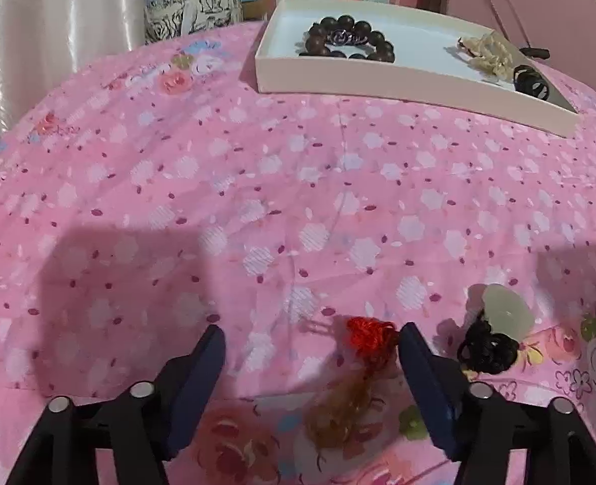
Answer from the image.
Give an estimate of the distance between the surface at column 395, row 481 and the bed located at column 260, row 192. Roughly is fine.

6 in.

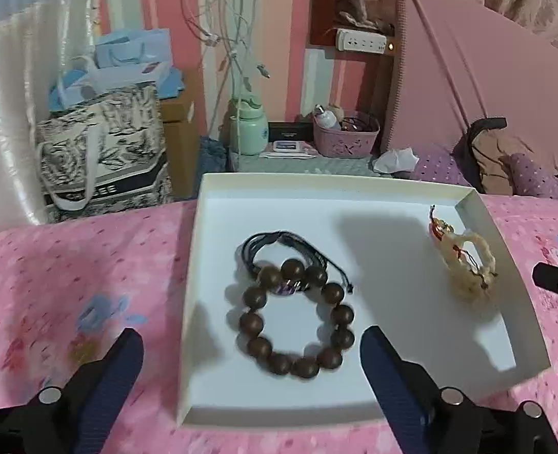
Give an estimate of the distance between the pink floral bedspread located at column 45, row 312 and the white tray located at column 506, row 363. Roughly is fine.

17 in.

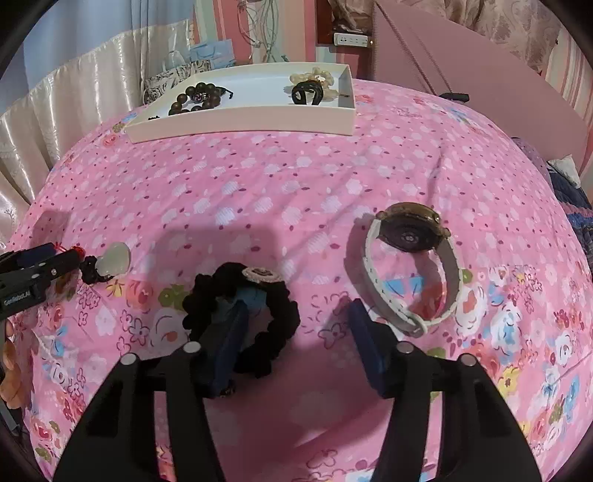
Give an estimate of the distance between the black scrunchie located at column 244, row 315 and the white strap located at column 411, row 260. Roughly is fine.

4 in.

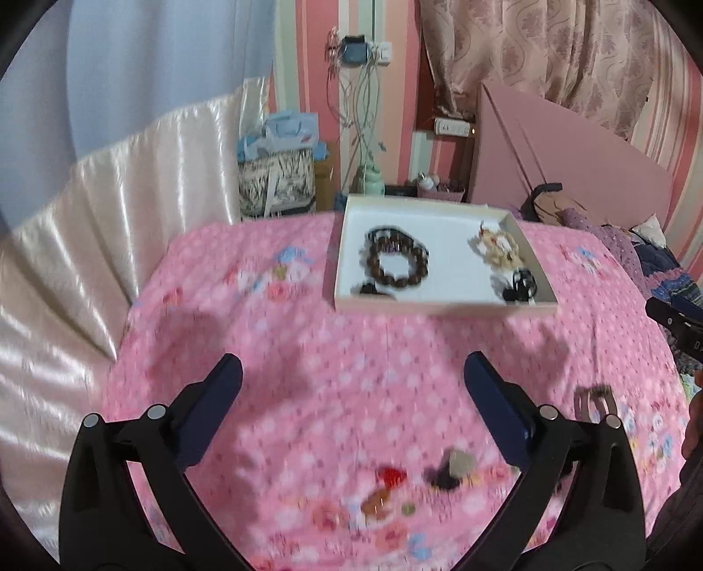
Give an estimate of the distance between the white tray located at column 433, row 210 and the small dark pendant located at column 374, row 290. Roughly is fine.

9 in.

